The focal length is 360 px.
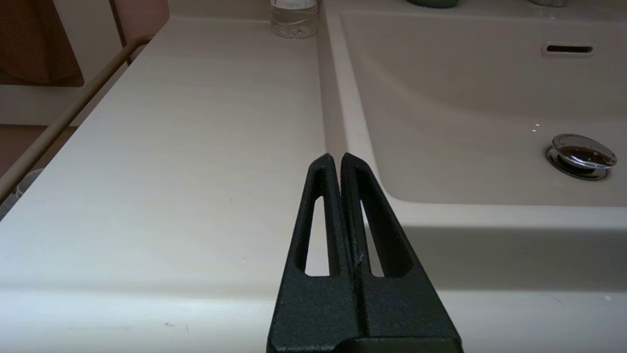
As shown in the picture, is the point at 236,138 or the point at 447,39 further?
the point at 447,39

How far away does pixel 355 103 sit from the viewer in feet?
0.814

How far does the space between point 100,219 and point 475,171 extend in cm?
36.0

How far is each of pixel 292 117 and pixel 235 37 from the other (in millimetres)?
208

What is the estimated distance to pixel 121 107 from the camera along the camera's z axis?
347 millimetres

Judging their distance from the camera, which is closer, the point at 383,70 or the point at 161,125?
the point at 161,125

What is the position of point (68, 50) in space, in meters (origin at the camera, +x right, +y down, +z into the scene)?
(-0.388, -0.199, 0.564)

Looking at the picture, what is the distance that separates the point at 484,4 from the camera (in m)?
0.480

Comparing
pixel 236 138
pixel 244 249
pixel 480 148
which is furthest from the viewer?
pixel 480 148

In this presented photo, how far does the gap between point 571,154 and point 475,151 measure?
10.6 centimetres

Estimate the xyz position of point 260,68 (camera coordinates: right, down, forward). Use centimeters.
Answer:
(-6.4, -12.8, 43.3)

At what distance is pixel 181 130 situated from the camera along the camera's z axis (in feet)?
1.080

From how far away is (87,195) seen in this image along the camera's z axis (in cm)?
26.3

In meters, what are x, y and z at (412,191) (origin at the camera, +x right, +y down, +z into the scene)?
(0.093, 0.014, 0.344)

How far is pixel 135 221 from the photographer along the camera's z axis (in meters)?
0.249

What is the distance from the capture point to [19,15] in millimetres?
497

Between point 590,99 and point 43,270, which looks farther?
point 590,99

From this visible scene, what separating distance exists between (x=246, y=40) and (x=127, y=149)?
0.258 metres

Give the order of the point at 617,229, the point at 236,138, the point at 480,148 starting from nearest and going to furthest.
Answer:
1. the point at 617,229
2. the point at 236,138
3. the point at 480,148

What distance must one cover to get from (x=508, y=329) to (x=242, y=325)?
0.143m

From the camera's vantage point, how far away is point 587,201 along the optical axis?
0.378m

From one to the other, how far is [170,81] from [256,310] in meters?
0.289

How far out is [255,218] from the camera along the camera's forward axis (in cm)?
26.0
